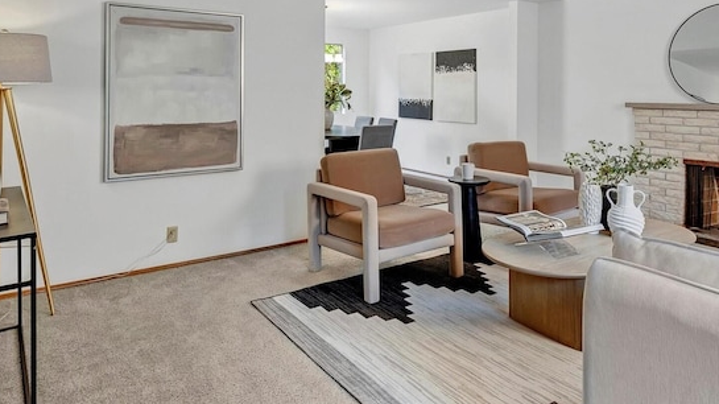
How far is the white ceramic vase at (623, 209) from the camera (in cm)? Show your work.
Opposite edges: (625, 183), (625, 231)
Actual size ≈ 22.6 cm
Apparent size = 231 - 183 = 48 px
Focal length ≈ 590 px
Distance from the camera = focal length · actual size / apparent size = 590 · 22.6 / 48 = 277.8 cm
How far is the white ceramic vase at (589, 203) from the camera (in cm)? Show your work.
Opposite edges: (589, 183), (589, 226)
Actual size ≈ 23.0 cm
Apparent size = 226 - 183 = 43 px
Distance from the camera = focal length · actual size / apparent size = 590 · 23.0 / 43 = 315.6 cm
